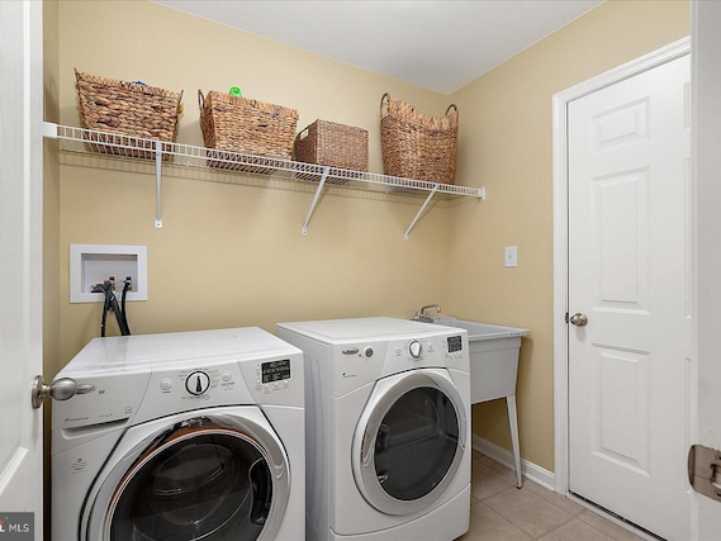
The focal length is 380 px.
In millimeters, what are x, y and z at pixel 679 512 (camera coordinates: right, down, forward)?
(1333, 1011, 1624)

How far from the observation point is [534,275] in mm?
2194

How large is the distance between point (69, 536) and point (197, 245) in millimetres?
1242

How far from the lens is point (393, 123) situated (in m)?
2.21

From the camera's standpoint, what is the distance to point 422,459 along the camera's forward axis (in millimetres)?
1623

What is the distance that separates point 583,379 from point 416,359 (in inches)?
39.9

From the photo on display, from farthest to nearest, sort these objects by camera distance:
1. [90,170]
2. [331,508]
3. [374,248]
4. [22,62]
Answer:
[374,248] > [90,170] > [331,508] > [22,62]

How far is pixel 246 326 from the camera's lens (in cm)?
204

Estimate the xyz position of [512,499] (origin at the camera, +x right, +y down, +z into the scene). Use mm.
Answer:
(793, 1199, 2011)

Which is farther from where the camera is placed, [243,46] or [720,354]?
[243,46]

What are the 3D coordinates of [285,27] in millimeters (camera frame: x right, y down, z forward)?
(-401, -1300, 2031)

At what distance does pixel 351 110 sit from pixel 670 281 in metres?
1.89

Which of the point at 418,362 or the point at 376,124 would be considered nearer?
the point at 418,362

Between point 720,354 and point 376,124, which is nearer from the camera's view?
point 720,354

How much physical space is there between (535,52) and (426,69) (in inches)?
24.9

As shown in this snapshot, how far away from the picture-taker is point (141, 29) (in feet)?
5.93

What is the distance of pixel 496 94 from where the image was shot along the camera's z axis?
8.01ft

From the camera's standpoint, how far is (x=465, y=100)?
267cm

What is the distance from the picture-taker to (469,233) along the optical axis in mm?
2621

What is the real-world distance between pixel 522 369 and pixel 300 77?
2.15 meters

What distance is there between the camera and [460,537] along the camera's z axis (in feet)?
5.70

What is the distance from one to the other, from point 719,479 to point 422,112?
264cm

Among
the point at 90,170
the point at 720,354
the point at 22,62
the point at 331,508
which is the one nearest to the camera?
the point at 720,354
